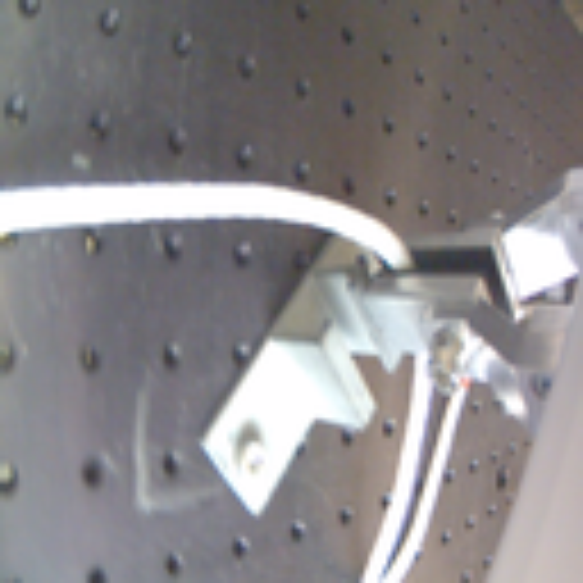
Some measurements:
* **greater camera distance (the fixture at pixel (298, 398), the surface at (148, 403)):** The fixture at pixel (298, 398)
* **closer to viewer the surface at (179, 252) vs the surface at (439, 138):** The surface at (179, 252)
* **farther object (the surface at (34, 453) | the surface at (148, 75)):** The surface at (148, 75)
